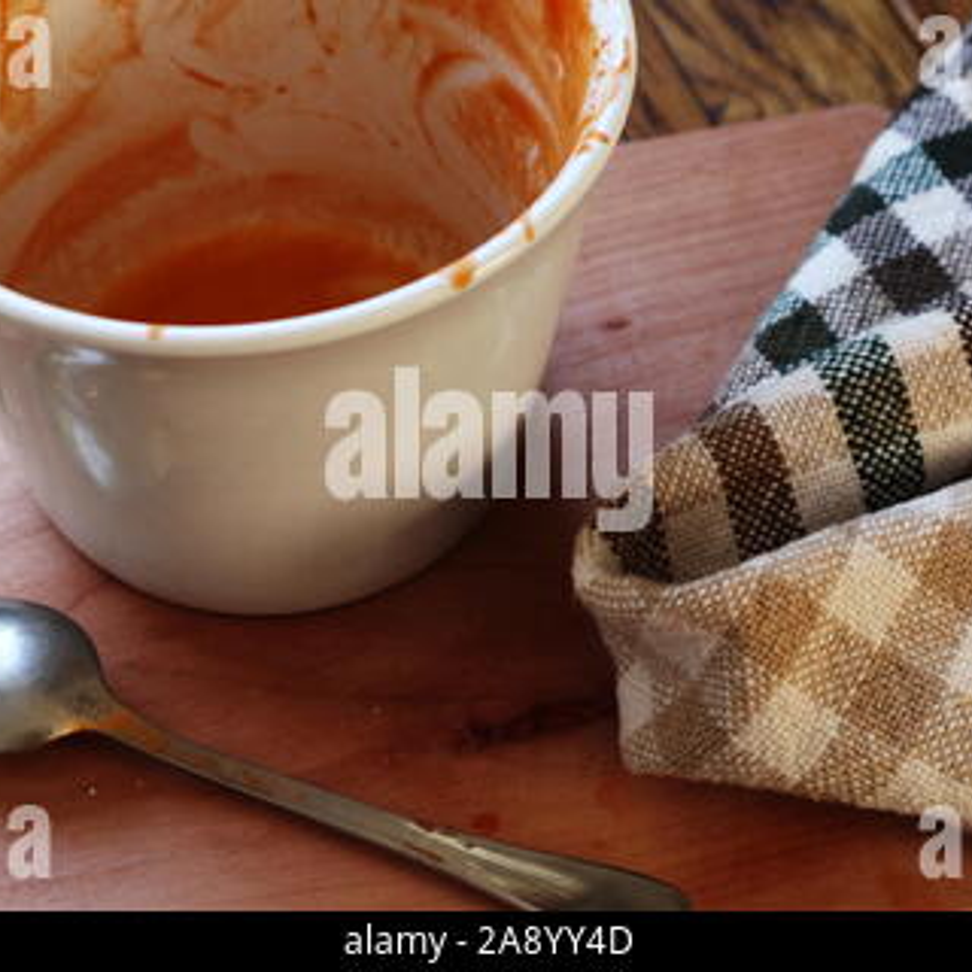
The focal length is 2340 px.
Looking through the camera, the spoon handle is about 371 mm away.
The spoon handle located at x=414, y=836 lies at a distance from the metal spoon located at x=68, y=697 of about 62 mm.
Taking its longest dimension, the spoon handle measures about 97 mm.
